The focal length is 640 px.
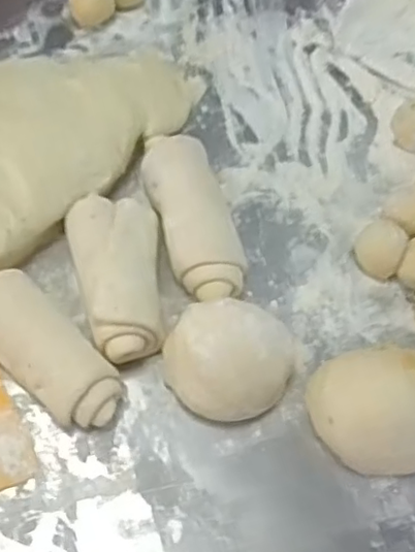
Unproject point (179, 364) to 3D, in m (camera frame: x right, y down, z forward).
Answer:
(-0.023, 0.072, 0.505)

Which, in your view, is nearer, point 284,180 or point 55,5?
point 284,180

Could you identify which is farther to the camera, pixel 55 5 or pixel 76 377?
pixel 55 5

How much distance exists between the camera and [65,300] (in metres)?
0.560

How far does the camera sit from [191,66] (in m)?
0.702

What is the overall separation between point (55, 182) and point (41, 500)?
26.6 centimetres

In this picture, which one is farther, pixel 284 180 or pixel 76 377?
pixel 284 180

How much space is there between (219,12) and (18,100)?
0.869ft

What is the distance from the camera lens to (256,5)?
2.488ft

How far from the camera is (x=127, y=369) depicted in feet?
1.715

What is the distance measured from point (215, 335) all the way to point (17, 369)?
15.8 centimetres

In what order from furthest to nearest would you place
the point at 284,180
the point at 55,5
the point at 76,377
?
1. the point at 55,5
2. the point at 284,180
3. the point at 76,377

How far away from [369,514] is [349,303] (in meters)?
0.181

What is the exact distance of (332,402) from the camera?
0.489 m

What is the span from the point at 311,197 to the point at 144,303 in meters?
0.209

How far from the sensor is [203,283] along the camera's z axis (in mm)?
540

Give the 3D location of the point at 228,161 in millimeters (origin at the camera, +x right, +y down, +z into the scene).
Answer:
(17, -104, 648)

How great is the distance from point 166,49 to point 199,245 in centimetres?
26.3

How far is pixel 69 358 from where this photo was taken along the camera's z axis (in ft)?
1.554

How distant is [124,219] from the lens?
0.555 meters

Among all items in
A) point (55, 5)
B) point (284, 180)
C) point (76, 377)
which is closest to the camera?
point (76, 377)

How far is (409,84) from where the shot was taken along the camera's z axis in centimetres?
71.4

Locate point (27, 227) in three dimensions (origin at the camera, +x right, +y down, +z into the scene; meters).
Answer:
(-0.153, -0.038, 0.544)
